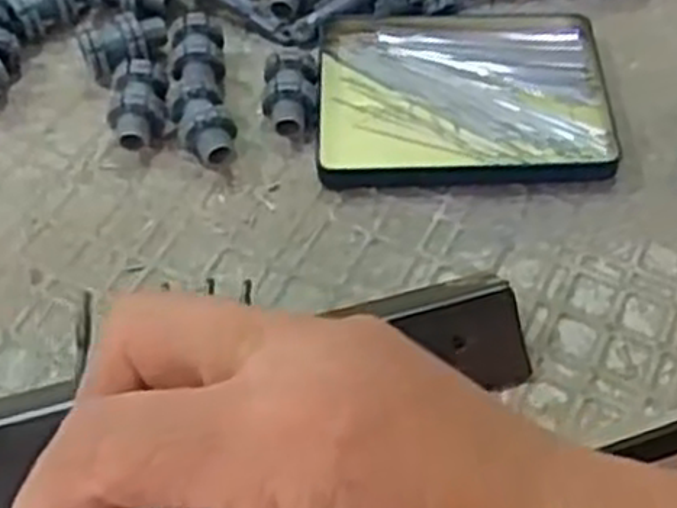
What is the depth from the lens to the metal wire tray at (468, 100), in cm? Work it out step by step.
Opposite edges: (318, 104), (608, 95)
True size across the view ≈ 13.1 cm
Size in pixels = √((608 - 318)² + (104 - 95)²) = 290 px
Focal length ≈ 1000 px
Distance = focal length × true size / size in pixels = 1000 × 13.1 / 290 = 45.2 cm
